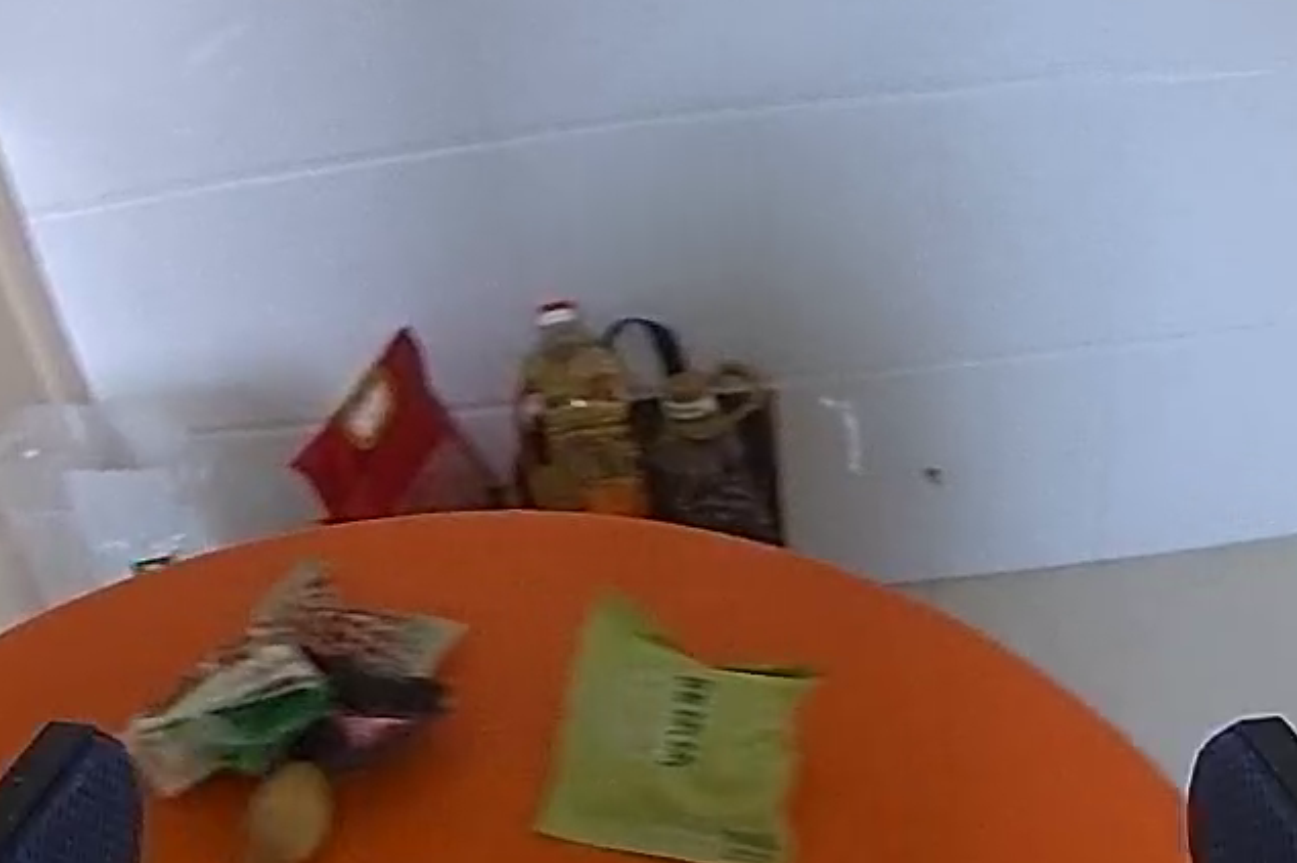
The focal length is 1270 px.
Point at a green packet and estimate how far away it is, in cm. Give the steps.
Location: (678, 741)
Opposite edges: (561, 712), (796, 767)
Apparent span = sqrt((796 - 561)^2 + (767 - 712)^2) = 241 px
Physical span: about 7.4 cm
Distance = focal length * physical span / apparent span = 1270 * 7.4 / 241 = 39.0 cm
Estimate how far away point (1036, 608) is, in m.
1.40
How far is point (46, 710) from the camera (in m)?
0.44
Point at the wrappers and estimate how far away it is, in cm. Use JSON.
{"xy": [299, 679], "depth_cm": 40.3}
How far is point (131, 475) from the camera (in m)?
1.02
